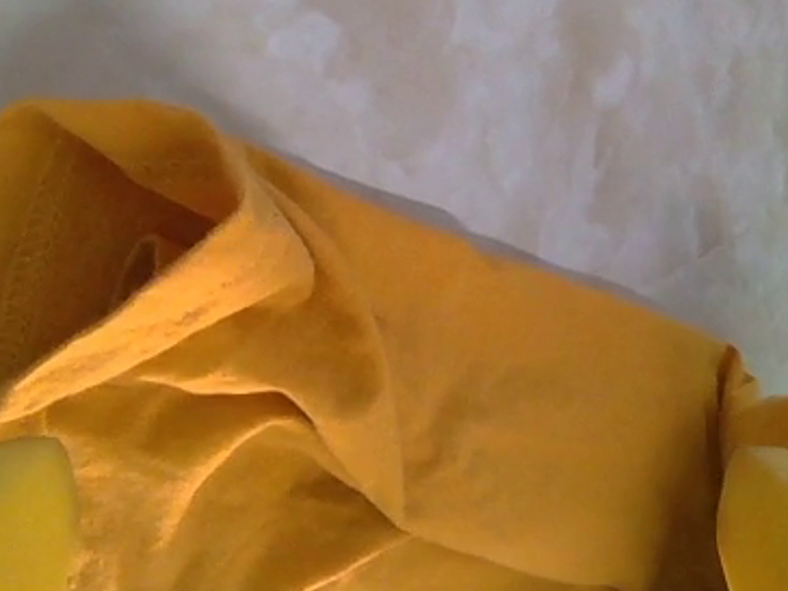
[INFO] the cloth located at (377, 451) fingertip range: 10.6 cm.
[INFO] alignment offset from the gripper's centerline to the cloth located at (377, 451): Left 0.4 cm and down 7.1 cm.
